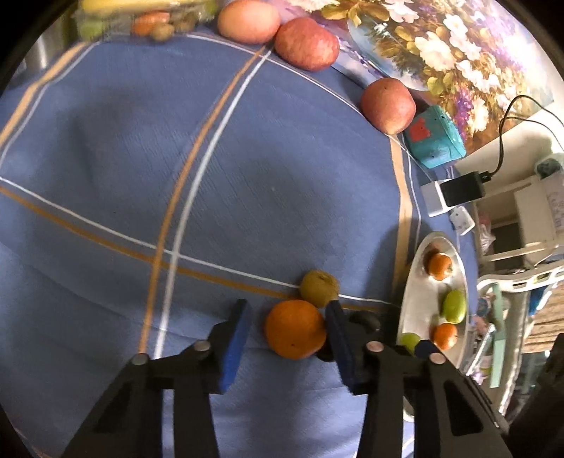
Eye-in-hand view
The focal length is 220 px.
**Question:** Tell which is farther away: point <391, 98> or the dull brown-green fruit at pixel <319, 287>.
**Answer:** Farther: point <391, 98>

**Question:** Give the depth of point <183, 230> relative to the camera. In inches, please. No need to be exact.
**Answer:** Depth: 5 inches.

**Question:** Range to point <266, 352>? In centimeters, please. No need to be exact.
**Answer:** Looks like 13 centimeters.

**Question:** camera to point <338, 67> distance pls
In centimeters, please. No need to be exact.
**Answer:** Roughly 23 centimeters from the viewpoint.

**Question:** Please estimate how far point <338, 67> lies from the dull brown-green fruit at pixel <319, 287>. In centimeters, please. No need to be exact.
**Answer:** My estimate is 31 centimeters.

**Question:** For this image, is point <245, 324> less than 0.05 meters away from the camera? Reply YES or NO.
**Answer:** NO

